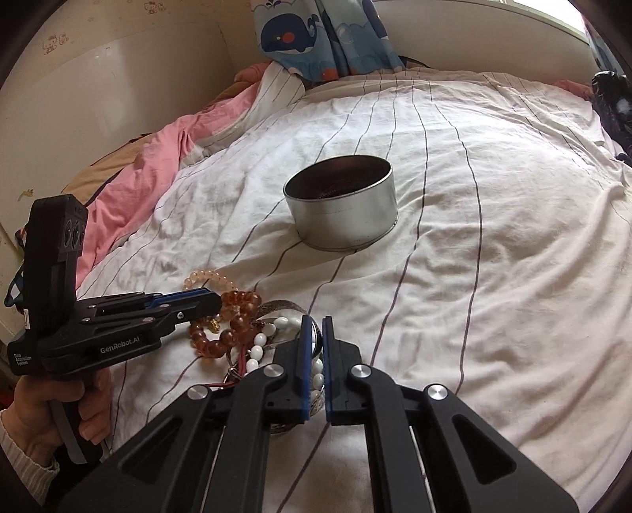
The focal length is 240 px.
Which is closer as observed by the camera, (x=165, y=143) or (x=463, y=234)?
(x=463, y=234)

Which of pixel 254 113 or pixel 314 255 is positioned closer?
pixel 314 255

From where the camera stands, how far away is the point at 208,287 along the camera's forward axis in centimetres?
20.1

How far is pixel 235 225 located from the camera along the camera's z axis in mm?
244

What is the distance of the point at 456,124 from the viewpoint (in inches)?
13.24

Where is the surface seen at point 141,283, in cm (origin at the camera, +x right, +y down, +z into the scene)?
(-21.4, 2.2, 23.9)

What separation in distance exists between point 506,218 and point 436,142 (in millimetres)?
195

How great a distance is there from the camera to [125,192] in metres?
0.34

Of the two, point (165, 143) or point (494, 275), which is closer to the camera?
point (494, 275)

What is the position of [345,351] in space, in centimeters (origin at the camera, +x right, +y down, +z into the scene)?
(1.1, 3.4, 9.2)

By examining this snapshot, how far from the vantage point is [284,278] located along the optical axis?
0.19 m

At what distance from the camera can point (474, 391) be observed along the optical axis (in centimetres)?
9.4

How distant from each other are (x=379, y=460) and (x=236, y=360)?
0.12 metres

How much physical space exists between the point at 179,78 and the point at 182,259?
1.06m

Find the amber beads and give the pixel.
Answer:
(237, 312)

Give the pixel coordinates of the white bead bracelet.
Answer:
(269, 336)

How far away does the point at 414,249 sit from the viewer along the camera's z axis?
0.588 feet

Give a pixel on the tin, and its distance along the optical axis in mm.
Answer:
[344,209], 177 mm

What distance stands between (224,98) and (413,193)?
88.1 cm

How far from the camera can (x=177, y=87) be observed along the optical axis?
2.360 feet

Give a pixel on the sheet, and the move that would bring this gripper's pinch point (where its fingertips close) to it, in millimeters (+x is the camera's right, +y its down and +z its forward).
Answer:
[494, 257], offset (131, -43, 17)
